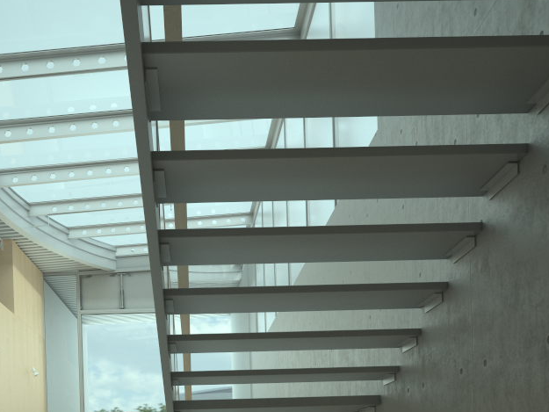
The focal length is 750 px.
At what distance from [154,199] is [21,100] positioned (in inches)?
310

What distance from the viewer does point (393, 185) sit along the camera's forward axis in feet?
11.8

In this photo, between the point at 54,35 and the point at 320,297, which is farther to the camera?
the point at 54,35

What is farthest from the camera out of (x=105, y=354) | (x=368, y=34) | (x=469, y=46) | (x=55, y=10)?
(x=105, y=354)

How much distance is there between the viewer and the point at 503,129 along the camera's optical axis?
11.9ft

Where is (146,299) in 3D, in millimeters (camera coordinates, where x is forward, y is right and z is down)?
(17407, -2924, 2022)

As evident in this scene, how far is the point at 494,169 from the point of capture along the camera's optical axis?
3.49 m

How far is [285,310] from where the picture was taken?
4488mm

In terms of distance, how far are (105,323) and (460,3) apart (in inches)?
552

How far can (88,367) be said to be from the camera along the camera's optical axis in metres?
16.7

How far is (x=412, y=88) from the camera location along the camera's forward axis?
3138 mm

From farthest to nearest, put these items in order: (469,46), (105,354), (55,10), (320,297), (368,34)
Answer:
(105,354)
(55,10)
(368,34)
(320,297)
(469,46)

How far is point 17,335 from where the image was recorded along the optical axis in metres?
14.1

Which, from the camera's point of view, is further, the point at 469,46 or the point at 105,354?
the point at 105,354

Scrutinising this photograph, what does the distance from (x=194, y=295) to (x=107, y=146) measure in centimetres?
866

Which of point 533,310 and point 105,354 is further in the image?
point 105,354

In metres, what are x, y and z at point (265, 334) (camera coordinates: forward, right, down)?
(4.47, -0.04, 0.72)

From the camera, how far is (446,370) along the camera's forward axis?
13.4ft

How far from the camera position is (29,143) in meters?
11.8

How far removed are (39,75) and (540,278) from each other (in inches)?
302

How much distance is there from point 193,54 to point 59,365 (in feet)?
49.5

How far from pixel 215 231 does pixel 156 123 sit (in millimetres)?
1177

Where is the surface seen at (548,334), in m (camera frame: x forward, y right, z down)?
(2.99, 1.06, 0.48)
